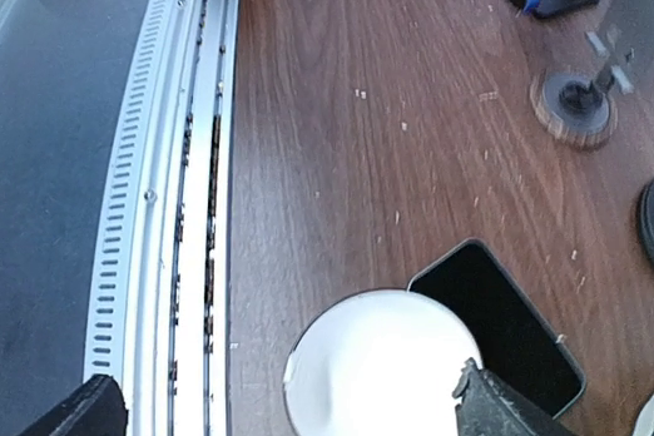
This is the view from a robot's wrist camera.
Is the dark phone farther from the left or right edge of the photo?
Left
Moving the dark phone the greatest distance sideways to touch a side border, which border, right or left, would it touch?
Left
